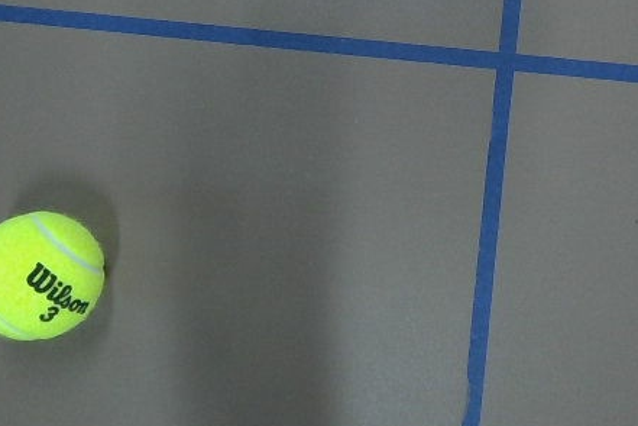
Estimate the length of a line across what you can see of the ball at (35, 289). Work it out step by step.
Physical size ≈ 6.6 cm
Edge pixels: (35, 212), (35, 339)
Size in the image = 339 − 212 = 127 px
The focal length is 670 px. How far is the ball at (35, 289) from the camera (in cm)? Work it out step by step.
Distance from the camera = focal length × physical size ÷ size in the image = 670 × 6.6 ÷ 127 = 34.8 cm
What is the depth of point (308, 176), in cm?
39.4
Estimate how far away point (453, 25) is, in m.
0.393
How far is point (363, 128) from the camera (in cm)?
39.3
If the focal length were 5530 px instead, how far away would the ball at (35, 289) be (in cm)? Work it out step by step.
Distance from the camera = focal length × physical size ÷ size in the image = 5530 × 6.6 ÷ 127 = 287.4 cm
